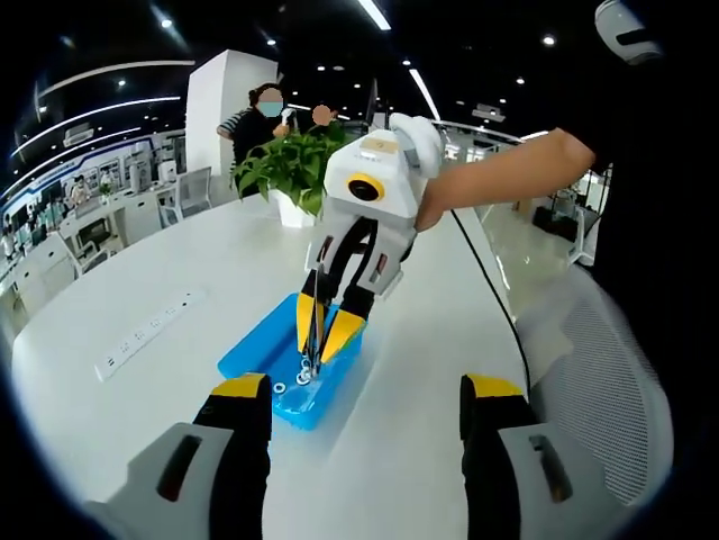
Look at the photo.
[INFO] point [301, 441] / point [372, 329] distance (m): 0.203
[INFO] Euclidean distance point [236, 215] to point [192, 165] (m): 2.982
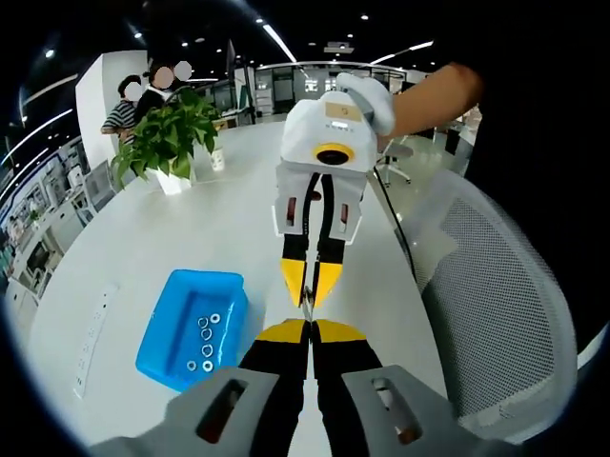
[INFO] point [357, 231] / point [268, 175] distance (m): 0.359
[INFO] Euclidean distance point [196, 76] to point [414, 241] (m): 6.225
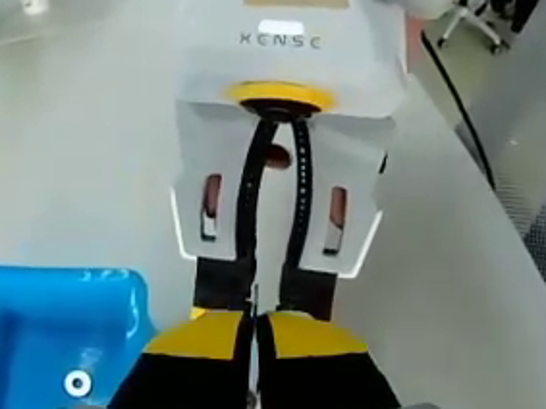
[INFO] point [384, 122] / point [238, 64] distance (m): 0.078
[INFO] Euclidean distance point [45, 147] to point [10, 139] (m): 0.047
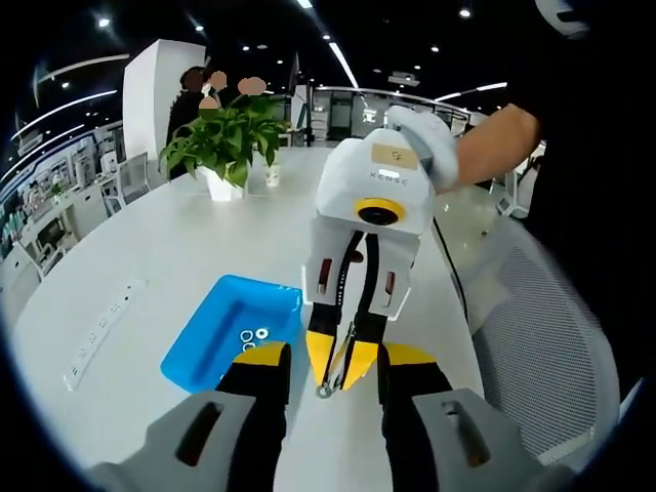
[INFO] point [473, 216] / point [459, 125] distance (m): 3.750
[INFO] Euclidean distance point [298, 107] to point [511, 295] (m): 2.000
